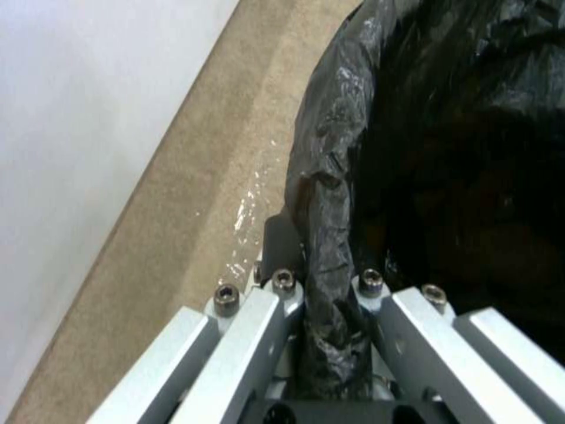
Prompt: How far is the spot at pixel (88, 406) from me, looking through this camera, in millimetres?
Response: About 410 mm from the camera.

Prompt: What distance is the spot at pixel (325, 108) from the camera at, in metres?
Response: The depth is 0.111 m.

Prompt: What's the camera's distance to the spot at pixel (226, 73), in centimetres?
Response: Maybe 67.8 cm.

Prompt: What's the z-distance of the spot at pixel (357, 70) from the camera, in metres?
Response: 0.117 m from the camera.

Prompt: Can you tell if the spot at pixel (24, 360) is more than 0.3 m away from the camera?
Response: yep

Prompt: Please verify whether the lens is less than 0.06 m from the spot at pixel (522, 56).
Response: nope

